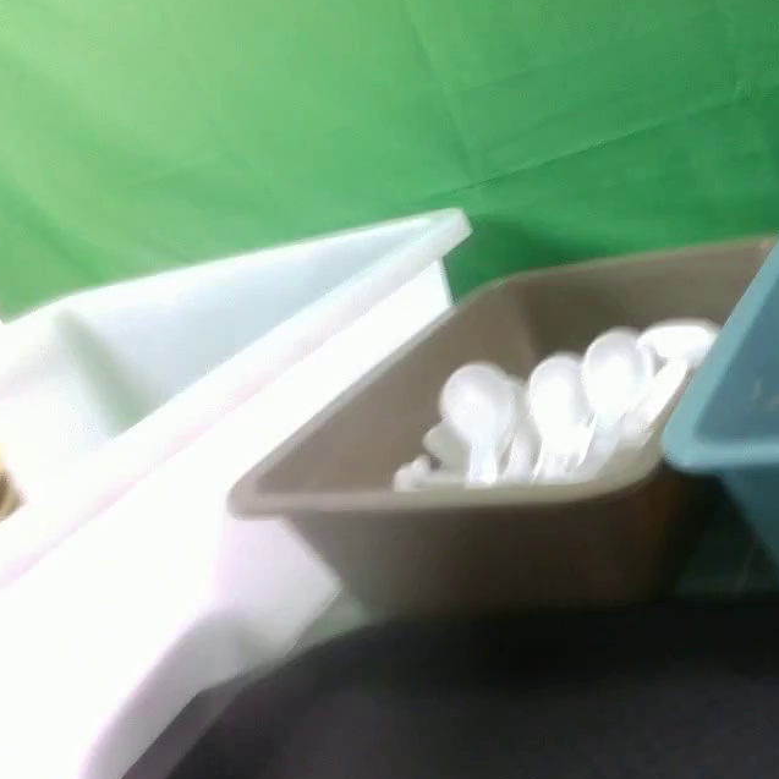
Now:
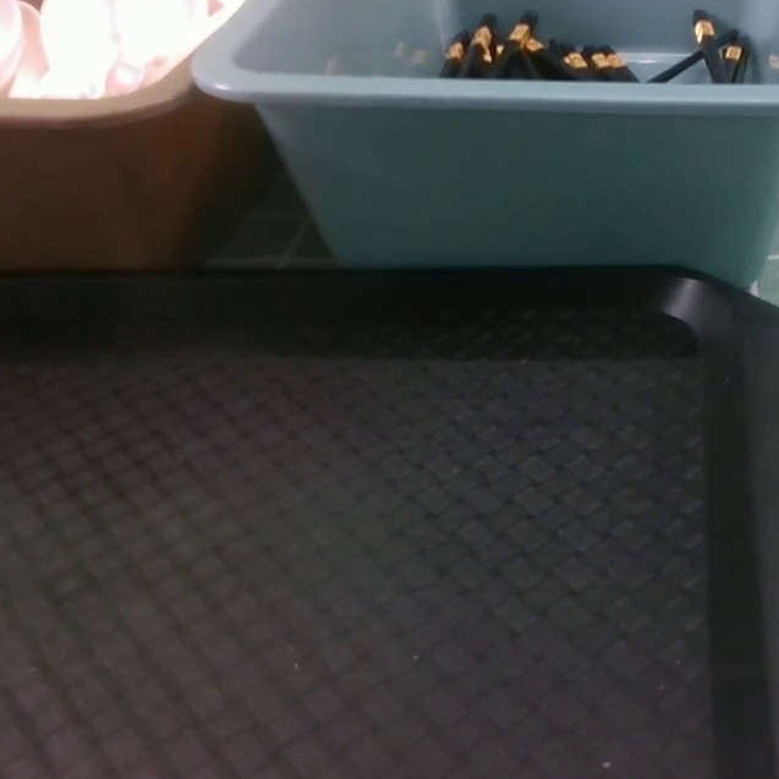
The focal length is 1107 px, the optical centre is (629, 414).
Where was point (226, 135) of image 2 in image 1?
[687, 477]
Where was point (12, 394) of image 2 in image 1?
[532, 725]
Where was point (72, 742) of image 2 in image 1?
out of view
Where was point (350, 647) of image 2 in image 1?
out of view
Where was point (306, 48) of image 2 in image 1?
[751, 397]
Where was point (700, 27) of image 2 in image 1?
out of view
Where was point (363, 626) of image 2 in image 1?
out of view
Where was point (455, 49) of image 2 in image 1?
out of view
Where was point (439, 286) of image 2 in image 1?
out of view
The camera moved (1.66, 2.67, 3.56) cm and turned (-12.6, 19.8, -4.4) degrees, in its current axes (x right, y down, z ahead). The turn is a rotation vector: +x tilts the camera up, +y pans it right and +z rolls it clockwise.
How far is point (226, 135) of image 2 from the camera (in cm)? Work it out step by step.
Same point in image 1: (687, 477)
Lens distortion: small
With the camera's turn undone = (687, 477) rotated by (12.6, -19.8, 4.4) degrees = (296, 216)
Shift in y = 216 − 135 = 81 px
Pixels from centre = 216 − 414 = -198 px
Depth = (focal length × move down − pixels from centre × move ahead) / shift = (1107 × 2.67 − (-198) × 3.56) / 81 = (2955.69 − (-704.88)) / 81 = 3660.57 / 81 = 45.2 cm
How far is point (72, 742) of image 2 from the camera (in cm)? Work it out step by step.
Same point in image 1: out of view, so can't triangulate
Depth ≈ 27.4 cm
